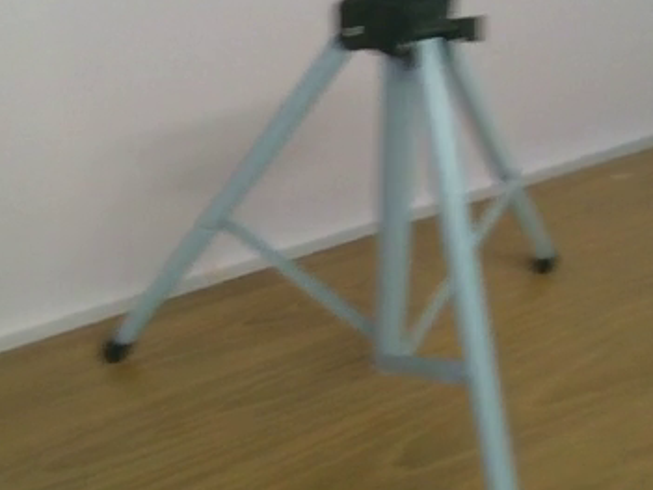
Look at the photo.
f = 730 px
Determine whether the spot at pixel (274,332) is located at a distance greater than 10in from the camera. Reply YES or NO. YES
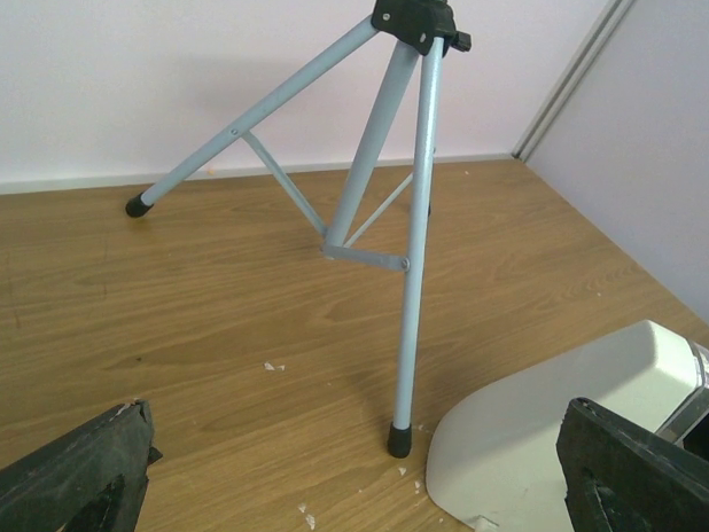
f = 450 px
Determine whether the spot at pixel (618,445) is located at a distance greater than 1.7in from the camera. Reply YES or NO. YES
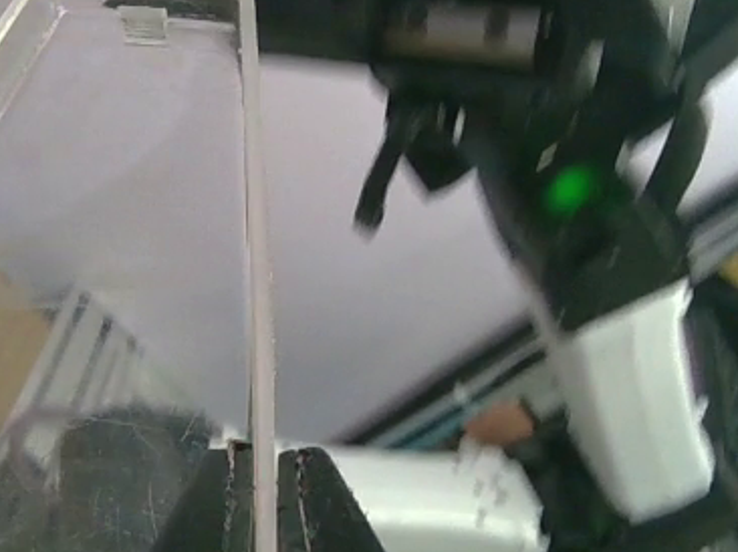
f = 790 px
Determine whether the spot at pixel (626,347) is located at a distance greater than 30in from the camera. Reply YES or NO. NO
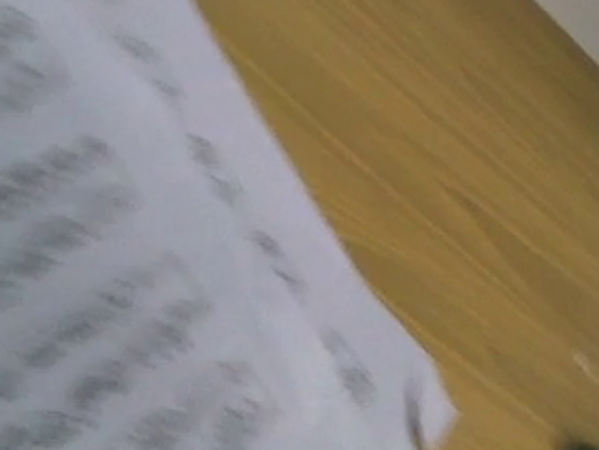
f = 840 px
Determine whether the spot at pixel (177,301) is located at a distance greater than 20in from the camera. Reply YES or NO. NO
